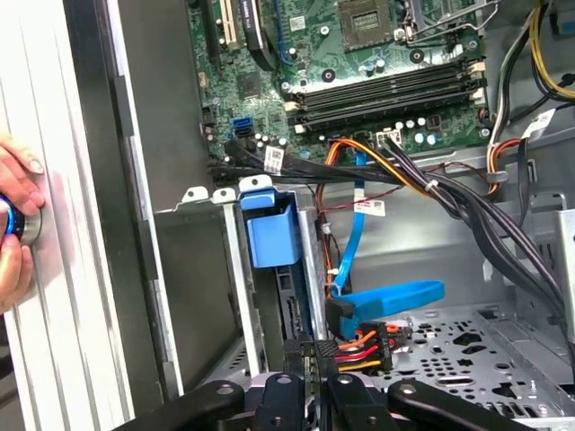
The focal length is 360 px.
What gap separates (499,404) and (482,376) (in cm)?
2.8

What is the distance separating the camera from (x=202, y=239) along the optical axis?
0.984ft

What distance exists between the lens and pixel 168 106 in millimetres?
258

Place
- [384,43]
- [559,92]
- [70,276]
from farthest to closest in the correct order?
[70,276] → [384,43] → [559,92]

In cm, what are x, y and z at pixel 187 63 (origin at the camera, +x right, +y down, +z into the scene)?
(-8.6, -13.8, 31.2)

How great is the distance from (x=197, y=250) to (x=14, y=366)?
318mm

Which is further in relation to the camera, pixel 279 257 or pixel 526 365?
pixel 526 365

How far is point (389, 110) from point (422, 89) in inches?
1.46

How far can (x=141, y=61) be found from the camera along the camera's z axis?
224 mm

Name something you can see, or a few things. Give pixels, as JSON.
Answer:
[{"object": "power cable plug", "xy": [363, 346]}]

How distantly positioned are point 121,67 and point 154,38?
0.283 feet

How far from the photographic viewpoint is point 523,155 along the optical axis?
228 millimetres

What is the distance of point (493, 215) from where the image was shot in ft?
0.740

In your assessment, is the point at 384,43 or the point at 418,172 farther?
the point at 384,43

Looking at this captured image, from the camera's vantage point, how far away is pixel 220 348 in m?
0.286

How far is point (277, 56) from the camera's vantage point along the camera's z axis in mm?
300

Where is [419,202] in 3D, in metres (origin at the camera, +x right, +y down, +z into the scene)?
(0.121, -0.015, 0.321)

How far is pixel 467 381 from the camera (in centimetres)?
21.5
